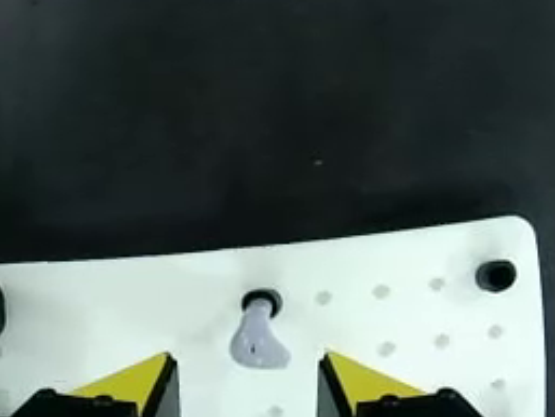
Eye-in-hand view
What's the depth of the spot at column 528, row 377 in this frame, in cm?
Approx. 13.5 cm.
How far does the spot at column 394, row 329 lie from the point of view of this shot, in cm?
Approx. 14.6 cm.
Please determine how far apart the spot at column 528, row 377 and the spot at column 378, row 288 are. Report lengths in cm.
Approx. 6.5 cm.
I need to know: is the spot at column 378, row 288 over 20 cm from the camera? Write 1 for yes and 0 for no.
0
